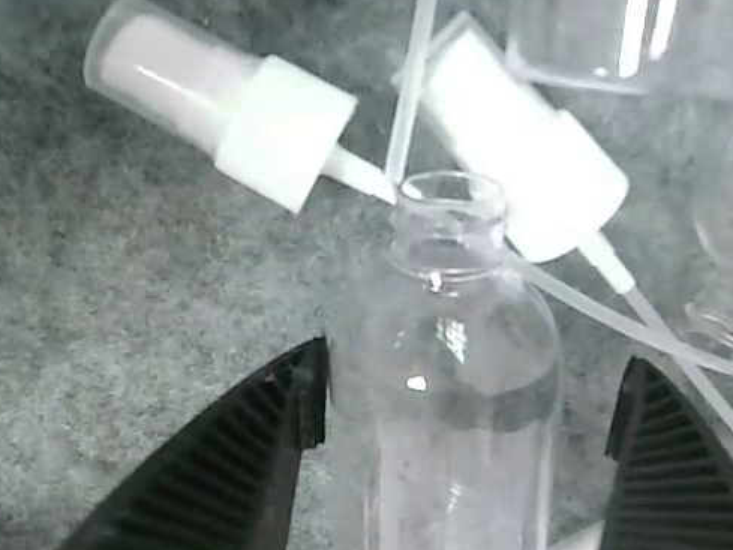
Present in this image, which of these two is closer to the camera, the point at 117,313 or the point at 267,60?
the point at 267,60

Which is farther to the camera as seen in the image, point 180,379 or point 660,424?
point 180,379

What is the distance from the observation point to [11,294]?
0.467ft

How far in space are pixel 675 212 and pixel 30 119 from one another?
0.412 feet

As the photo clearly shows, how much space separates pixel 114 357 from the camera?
14.7 cm

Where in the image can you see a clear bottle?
(451, 390)

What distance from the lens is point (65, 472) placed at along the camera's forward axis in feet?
0.522

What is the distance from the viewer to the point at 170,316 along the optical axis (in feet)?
0.470

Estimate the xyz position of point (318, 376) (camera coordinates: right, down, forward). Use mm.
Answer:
(-9, 18, 123)

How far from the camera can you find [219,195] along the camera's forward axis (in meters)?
0.133

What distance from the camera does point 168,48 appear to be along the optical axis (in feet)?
0.345

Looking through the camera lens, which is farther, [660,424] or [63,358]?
[63,358]

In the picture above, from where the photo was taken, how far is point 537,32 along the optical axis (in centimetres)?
11.8

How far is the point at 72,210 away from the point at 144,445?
5.6 centimetres

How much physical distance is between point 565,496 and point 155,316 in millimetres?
102

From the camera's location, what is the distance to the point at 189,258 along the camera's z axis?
0.455 ft

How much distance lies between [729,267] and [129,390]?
0.129 metres

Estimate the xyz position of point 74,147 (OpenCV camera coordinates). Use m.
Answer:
(-0.055, -0.024, 0.131)
